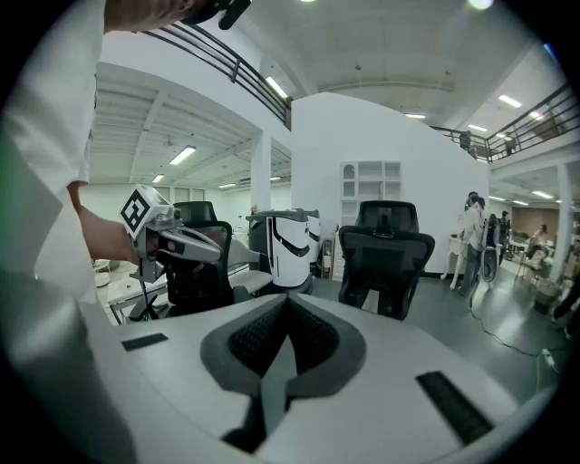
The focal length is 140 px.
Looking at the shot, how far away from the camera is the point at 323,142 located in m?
2.260

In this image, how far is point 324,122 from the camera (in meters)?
2.174

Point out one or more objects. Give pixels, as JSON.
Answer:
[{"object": "mesh chair", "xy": [196, 281]}]

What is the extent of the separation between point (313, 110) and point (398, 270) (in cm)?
309.8

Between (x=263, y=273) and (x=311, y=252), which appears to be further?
(x=311, y=252)

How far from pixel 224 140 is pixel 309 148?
1750 mm

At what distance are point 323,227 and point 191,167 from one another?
4384 mm

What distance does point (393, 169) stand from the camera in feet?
5.736

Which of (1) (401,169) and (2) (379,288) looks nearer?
(2) (379,288)

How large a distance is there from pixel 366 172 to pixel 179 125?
10.375 ft

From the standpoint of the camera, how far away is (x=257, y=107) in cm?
156.9

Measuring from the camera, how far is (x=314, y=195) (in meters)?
2.470

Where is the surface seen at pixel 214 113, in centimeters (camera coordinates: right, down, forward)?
(-91.7, -138.9, 123.7)

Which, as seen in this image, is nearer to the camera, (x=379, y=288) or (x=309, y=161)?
(x=379, y=288)

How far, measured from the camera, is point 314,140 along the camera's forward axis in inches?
91.79

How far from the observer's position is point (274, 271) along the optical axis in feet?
4.571

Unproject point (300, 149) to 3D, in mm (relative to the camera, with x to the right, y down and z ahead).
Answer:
(202, -1593, 2513)

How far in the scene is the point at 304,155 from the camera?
8.164ft
